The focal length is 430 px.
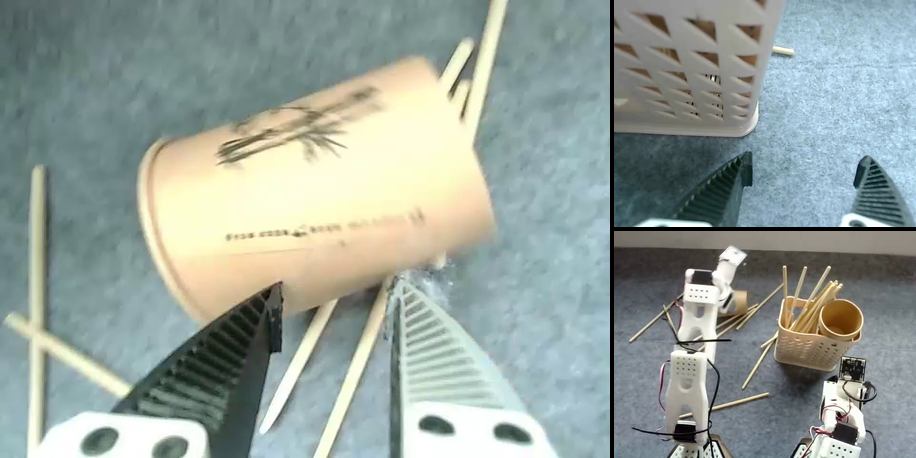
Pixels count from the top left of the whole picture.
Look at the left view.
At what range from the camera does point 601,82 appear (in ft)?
0.500

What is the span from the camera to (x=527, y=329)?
0.173 metres

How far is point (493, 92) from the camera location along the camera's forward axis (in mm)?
158

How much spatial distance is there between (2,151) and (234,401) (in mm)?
172

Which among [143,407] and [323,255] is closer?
[143,407]

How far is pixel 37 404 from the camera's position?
0.699 feet

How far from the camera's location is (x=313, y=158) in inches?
5.25

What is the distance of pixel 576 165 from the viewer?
0.521 feet

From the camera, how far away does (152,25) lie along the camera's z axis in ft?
0.561

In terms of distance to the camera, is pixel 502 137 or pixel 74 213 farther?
pixel 74 213

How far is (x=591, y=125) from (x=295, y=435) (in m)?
0.174

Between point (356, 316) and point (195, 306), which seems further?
point (356, 316)

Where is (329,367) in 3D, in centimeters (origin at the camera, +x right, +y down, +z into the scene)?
(1.1, 6.0, 18.7)

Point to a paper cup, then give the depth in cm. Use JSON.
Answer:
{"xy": [314, 210], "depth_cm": 13.3}

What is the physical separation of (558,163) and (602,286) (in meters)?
0.051

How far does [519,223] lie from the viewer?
0.165 meters

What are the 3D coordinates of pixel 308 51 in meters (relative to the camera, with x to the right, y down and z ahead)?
(0.001, -0.068, 0.164)
